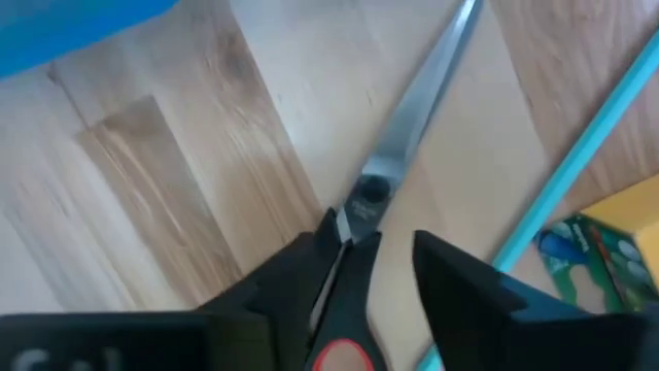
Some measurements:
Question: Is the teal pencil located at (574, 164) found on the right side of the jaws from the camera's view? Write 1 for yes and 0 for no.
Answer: 1

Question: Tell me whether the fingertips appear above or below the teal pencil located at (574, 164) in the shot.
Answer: below

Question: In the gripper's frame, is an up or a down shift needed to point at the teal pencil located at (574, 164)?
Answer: up

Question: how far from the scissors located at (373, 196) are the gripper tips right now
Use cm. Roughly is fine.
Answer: 3 centimeters

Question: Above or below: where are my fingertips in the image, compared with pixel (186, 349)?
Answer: above

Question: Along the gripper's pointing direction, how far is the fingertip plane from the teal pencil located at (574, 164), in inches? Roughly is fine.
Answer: 1 inch

